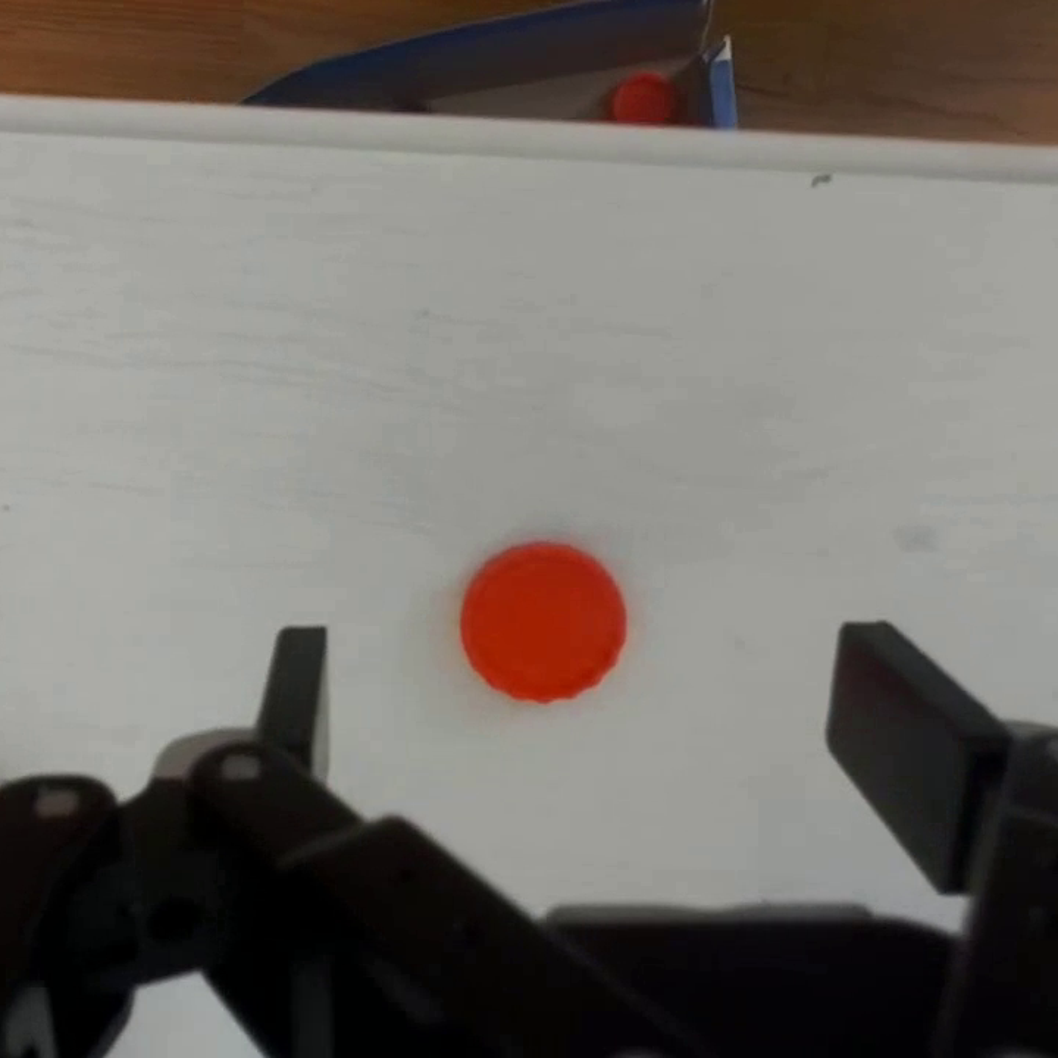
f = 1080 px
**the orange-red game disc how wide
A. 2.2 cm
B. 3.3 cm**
B

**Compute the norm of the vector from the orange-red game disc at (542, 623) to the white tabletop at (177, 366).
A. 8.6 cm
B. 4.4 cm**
A

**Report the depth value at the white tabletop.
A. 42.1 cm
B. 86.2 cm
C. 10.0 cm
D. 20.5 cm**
D

